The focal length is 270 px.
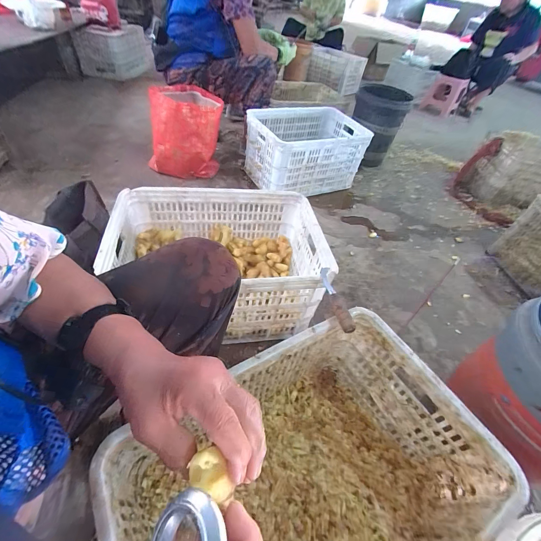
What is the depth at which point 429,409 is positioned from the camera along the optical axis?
0.497m

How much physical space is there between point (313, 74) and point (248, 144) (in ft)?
4.623

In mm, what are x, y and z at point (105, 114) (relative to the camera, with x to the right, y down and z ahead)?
(-866, -819, 1416)

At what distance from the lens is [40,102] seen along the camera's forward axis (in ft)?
4.325

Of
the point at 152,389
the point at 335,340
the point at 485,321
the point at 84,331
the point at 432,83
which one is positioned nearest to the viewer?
the point at 152,389

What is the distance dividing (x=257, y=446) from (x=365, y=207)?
1.289 meters

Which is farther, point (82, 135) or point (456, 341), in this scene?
point (82, 135)

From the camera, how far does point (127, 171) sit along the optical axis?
119.1 cm

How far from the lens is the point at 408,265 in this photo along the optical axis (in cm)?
108.5

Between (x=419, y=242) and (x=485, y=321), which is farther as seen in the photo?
(x=419, y=242)

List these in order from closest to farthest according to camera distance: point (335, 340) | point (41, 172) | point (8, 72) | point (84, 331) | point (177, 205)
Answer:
1. point (84, 331)
2. point (335, 340)
3. point (177, 205)
4. point (41, 172)
5. point (8, 72)

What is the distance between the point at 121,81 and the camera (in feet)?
5.610

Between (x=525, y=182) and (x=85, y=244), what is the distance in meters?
1.817

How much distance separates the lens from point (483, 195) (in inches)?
55.75

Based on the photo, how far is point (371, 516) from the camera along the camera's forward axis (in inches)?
18.22

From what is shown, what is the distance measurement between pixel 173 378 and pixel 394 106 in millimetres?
1603

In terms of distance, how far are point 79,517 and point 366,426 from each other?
0.603 meters

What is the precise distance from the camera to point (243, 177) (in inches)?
52.09

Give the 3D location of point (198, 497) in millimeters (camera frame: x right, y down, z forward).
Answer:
(-50, 157, 187)

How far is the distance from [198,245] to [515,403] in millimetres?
634

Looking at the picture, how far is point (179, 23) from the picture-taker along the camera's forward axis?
3.285 ft

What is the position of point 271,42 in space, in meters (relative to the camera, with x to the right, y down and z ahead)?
(0.003, -1.023, 1.207)

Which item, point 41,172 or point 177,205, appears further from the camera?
point 41,172
